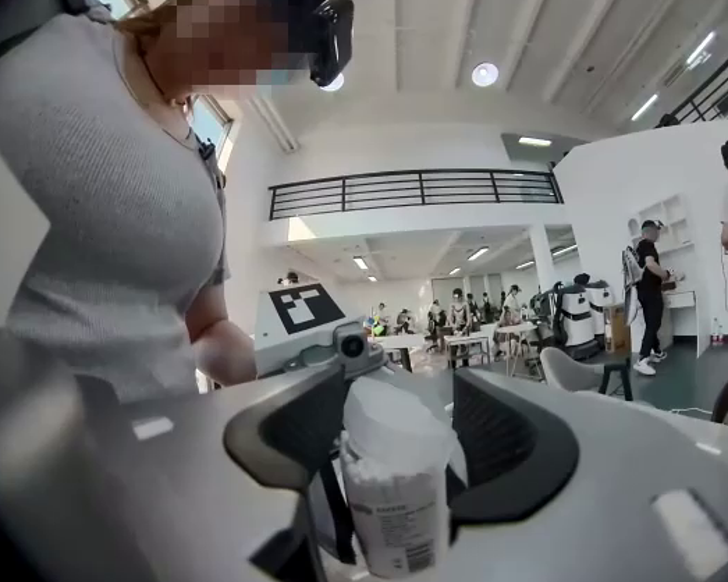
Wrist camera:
Operator: i need the depth for the spot at pixel column 443, row 103
In m, please.
Robot: 3.60 m
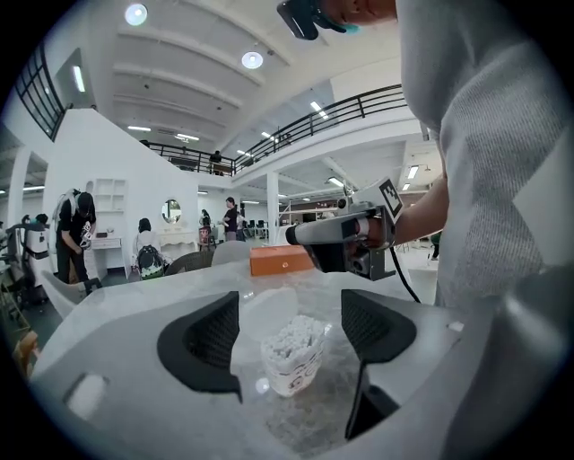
Operator: i need the depth for the spot at pixel column 356, row 170
In m, please.
Robot: 4.17 m
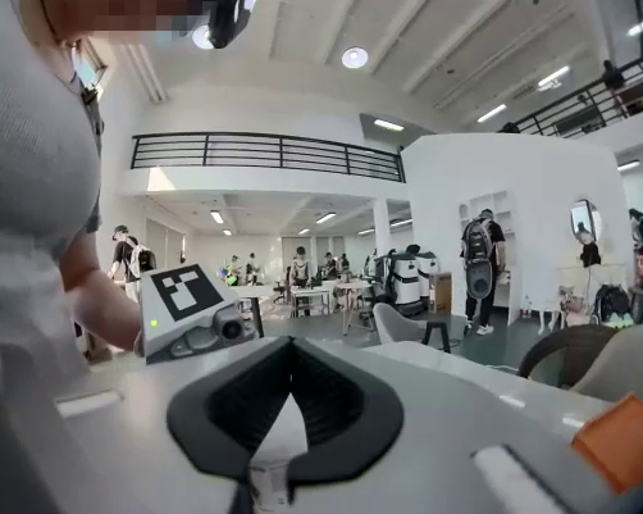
Operator: i need the depth for the spot at pixel column 413, row 271
In m, please.
Robot: 3.31 m
